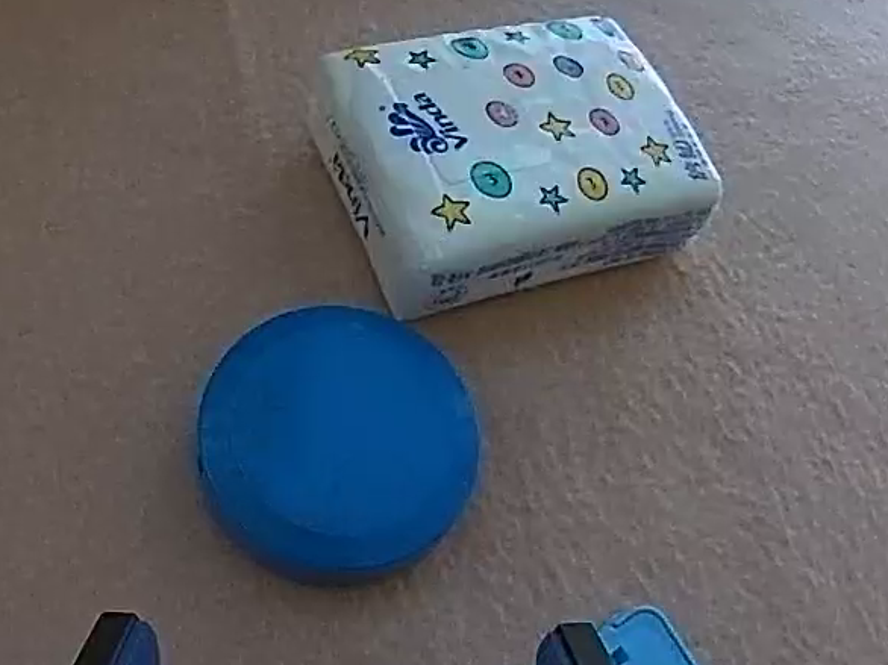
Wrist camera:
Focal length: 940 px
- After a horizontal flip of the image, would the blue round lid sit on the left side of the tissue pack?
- No.
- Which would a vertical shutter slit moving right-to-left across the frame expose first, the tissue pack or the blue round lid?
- The tissue pack.
